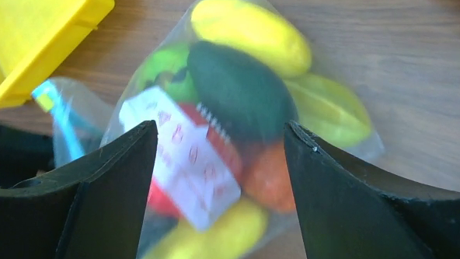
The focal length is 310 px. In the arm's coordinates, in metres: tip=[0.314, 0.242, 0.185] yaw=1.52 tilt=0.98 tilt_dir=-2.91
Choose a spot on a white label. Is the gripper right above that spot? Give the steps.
White label: at (189, 170)
Spot straight below the gripper: (261, 119)
Error right in the picture ≈ -0.039 m
Error up in the picture ≈ -0.033 m
Picture right, in the arm's axes = (cos(yaw), sin(yaw)) = (cos(1.52), sin(1.52)) = (0.051, 0.999)
Picture up, in the arm's axes = (-sin(yaw), cos(yaw)) = (-0.999, 0.051)
Move = error right × picture right + error up × picture up = -0.039 × (0.051, 0.999) + (-0.033) × (-0.999, 0.051) = (0.031, -0.041) m
Target = tip + move = (0.314, 0.242) + (0.031, -0.041) = (0.345, 0.201) m
Length of the move = √(0.031² + (-0.041)²) = 0.051 m
Lined up (within 0.02 m)? 0.051 ≥ 0.02, so no
